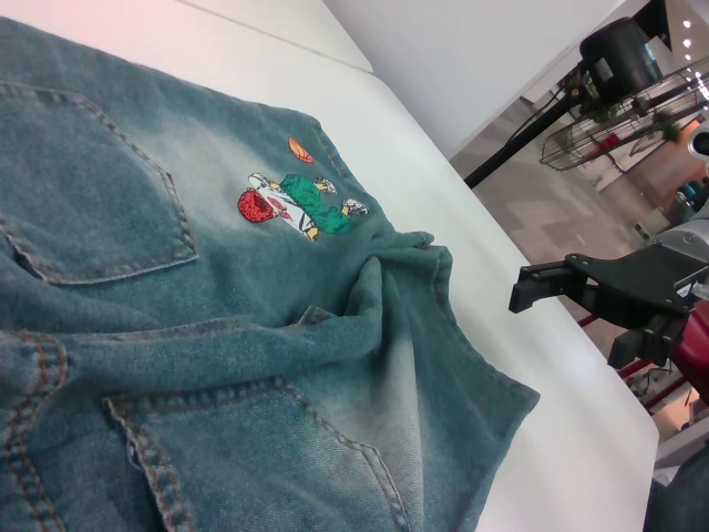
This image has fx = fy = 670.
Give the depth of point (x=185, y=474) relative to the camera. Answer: around 21.4 centimeters
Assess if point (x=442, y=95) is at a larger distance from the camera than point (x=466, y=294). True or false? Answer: true
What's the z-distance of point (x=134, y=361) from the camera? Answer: around 20.6 centimeters
